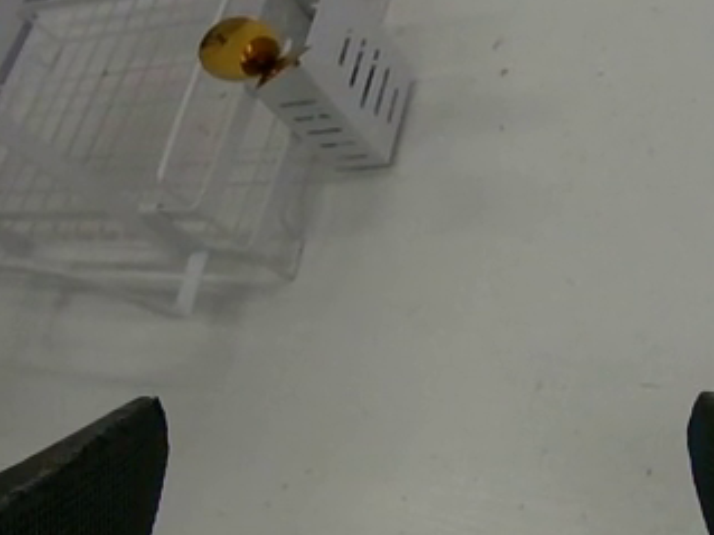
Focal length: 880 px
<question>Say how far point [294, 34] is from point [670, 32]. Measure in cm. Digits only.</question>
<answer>24.6</answer>
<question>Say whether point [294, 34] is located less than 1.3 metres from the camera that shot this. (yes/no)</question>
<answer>yes</answer>
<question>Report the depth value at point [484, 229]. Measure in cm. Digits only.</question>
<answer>55.6</answer>
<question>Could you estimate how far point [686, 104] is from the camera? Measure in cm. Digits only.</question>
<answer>52.3</answer>
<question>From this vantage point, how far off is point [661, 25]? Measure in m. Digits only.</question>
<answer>0.558</answer>
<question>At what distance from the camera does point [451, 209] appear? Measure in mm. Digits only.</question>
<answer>578</answer>
